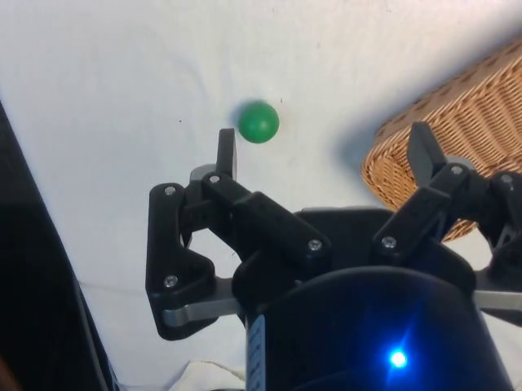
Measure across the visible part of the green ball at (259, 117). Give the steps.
Real size ≈ 4.3 cm
Edges: (242, 136), (271, 106)
Size in pixels = √((271 − 242)² + (136 − 106)²) = 42 px
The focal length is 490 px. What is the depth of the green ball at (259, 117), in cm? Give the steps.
Depth = focal length × real size / size in pixels = 490 × 4.3 / 42 = 50.2 cm
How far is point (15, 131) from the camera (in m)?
0.55
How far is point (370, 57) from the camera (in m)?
0.51
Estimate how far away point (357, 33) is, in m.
0.49
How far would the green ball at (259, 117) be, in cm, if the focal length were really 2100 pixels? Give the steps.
Depth = focal length × real size / size in pixels = 2100 × 4.3 / 42 = 215.0 cm
